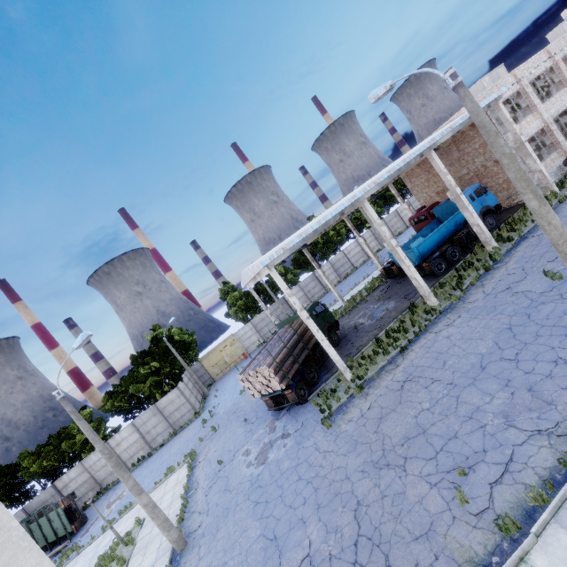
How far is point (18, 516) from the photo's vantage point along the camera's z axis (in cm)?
2633

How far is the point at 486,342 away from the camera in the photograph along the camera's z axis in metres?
11.6

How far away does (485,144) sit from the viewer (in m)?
22.6

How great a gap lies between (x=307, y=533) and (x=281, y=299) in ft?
109

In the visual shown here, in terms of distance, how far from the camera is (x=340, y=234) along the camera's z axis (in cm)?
4806

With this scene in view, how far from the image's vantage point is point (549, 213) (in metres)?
7.34

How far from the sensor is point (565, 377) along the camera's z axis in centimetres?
823

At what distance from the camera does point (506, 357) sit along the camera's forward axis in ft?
33.4

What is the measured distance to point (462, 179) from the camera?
84.7 feet

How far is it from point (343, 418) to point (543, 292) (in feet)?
33.4

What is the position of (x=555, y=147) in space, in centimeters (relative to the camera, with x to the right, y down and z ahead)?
(2163, -1083, 2258)

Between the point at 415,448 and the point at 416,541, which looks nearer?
the point at 416,541

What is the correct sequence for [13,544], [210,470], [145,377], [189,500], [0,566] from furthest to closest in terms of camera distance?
[145,377]
[210,470]
[189,500]
[13,544]
[0,566]

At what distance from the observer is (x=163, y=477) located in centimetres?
2062

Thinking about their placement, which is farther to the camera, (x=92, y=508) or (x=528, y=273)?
(x=92, y=508)

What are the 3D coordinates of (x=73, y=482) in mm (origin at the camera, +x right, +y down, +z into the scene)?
(-20503, 19381, 27625)

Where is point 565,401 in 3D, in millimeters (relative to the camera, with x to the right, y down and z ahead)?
(7628, 3197, 7664)

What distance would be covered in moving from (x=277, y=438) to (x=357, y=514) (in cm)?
747

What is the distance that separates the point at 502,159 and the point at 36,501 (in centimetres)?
4227

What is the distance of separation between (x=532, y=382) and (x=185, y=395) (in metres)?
29.9

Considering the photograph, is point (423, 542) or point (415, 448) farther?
point (415, 448)

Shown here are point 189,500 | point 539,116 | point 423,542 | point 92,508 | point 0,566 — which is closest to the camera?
point 423,542

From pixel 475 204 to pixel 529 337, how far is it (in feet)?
48.2
